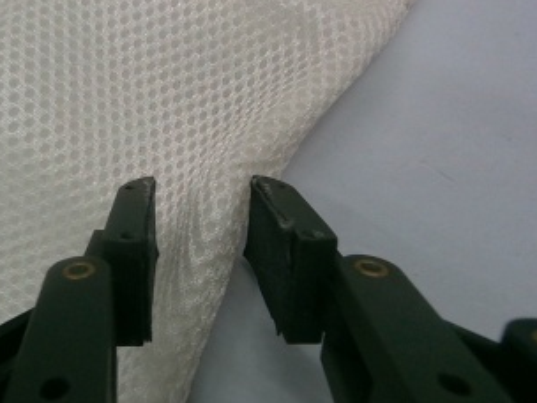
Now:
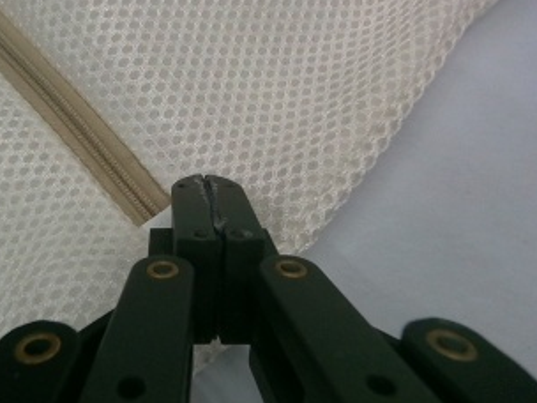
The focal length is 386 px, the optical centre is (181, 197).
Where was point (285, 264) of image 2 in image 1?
on the gripper
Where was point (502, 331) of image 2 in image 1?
out of view
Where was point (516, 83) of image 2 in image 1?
hidden
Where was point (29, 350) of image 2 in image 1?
on the gripper
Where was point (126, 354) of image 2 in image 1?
on the gripper
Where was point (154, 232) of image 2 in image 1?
on the gripper
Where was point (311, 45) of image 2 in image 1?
hidden
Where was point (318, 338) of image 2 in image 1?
on the gripper
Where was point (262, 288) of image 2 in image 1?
on the gripper
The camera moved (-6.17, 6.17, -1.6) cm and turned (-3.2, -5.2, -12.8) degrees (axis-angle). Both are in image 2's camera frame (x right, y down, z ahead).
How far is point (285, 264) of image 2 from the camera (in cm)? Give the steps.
Match in image 1: it moves with the camera, so can't triangulate
Depth by eye ≈ 7.1 cm
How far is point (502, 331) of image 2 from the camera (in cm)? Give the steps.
Match in image 1: out of view, so can't triangulate
Depth by eye ≈ 9.5 cm
